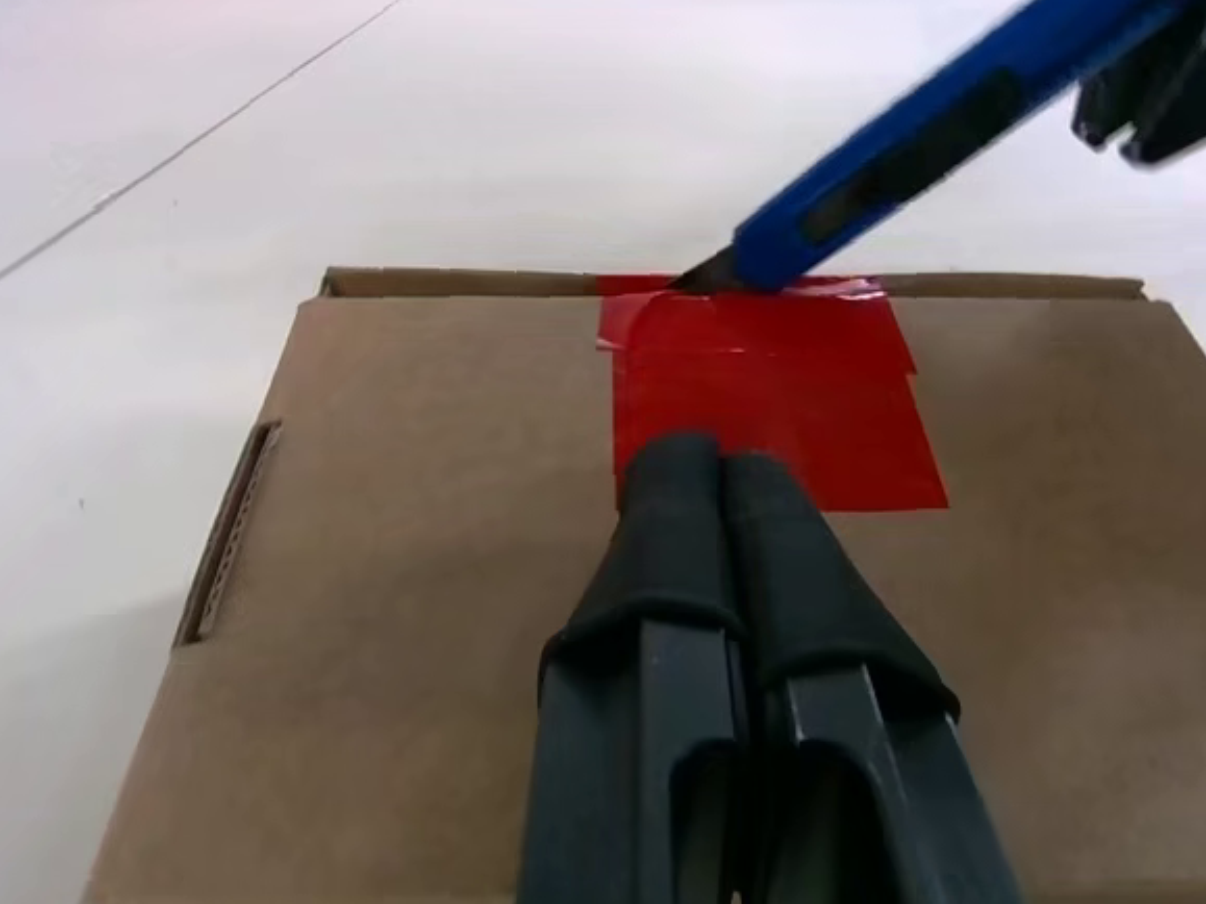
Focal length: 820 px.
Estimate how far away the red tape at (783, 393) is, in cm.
12.8
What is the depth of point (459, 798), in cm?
8.4
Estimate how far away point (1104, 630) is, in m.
0.10
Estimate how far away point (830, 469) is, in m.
0.12
